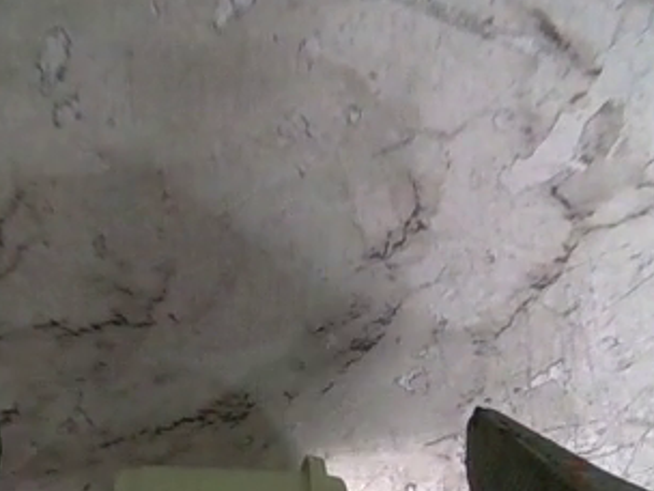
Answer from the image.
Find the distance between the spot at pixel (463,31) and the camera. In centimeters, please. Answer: 17.4 centimeters
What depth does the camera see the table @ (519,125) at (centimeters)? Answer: 17.9 centimeters
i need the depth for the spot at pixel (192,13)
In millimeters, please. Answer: 159 millimeters
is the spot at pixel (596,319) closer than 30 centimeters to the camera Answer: Yes
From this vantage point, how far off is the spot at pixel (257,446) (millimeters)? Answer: 169 millimeters
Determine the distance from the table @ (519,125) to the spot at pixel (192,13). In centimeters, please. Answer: 7.0 centimeters
